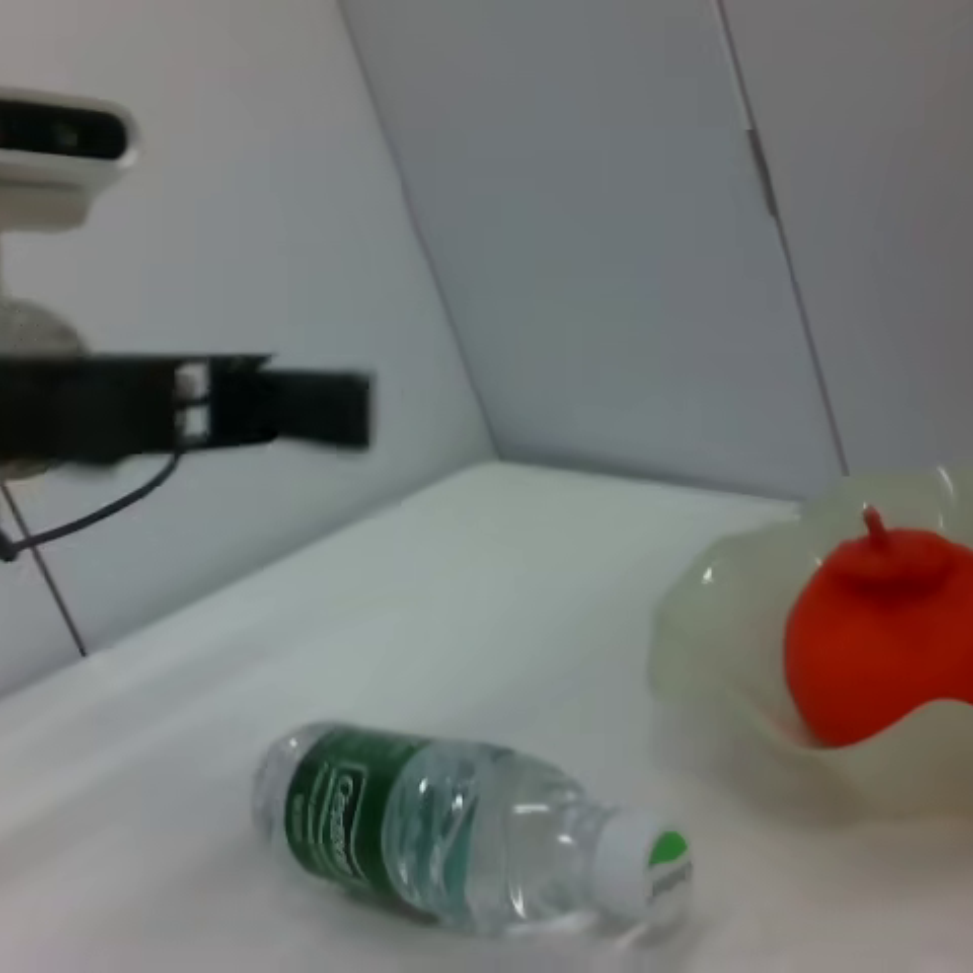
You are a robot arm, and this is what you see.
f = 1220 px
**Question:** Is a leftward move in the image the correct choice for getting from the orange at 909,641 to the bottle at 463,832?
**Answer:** Yes.

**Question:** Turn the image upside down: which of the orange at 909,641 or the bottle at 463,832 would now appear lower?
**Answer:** The orange.

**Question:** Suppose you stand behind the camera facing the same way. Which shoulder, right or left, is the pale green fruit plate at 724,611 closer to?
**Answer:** Right.

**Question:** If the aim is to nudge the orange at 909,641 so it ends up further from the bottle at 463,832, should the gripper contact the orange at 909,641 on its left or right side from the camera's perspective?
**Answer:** Left.

